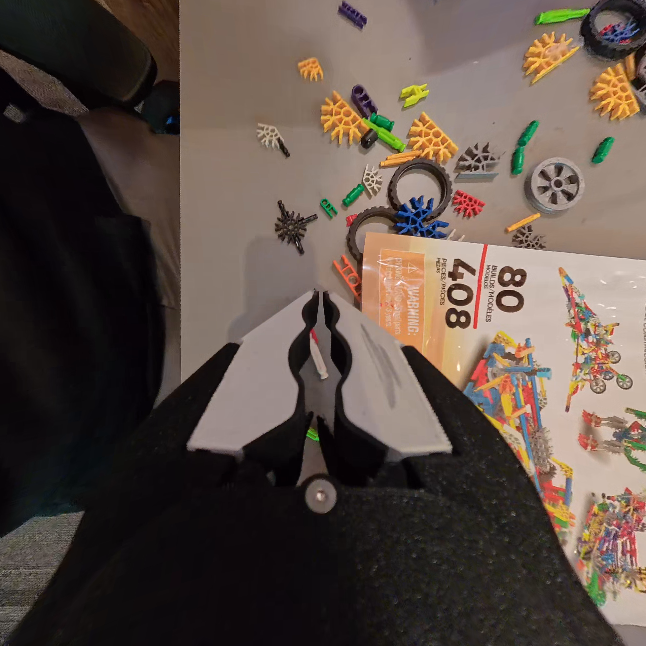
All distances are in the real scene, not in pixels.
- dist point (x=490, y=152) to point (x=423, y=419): 21.4cm.
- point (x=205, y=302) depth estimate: 19.6cm.
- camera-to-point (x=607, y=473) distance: 18.5cm.
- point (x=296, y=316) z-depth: 11.1cm.
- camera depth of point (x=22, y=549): 89.6cm.
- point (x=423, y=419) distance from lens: 7.1cm.
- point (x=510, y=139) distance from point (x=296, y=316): 21.9cm.
